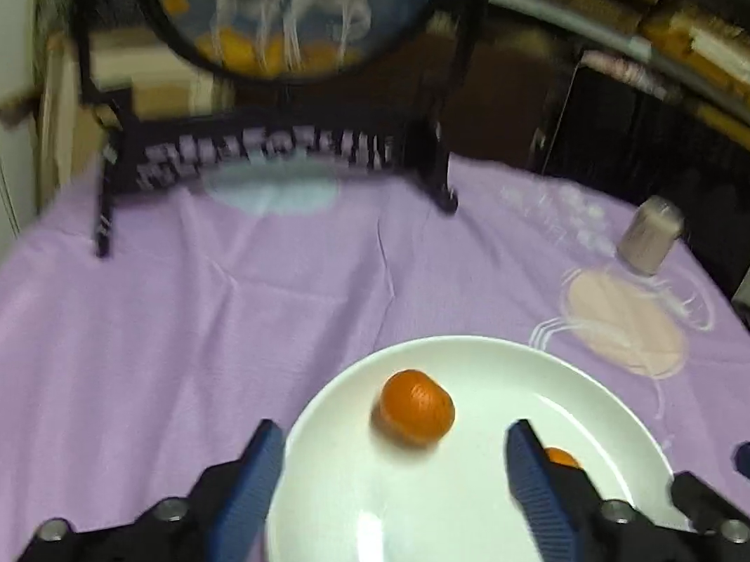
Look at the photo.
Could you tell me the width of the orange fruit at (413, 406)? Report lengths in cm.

Close to 4.4 centimetres.

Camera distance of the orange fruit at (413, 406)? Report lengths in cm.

Looks like 23.1 centimetres.

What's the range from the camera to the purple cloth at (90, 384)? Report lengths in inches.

I'd say 9.2 inches.

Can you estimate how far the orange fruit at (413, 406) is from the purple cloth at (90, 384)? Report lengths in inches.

Around 8.4 inches, point to point.

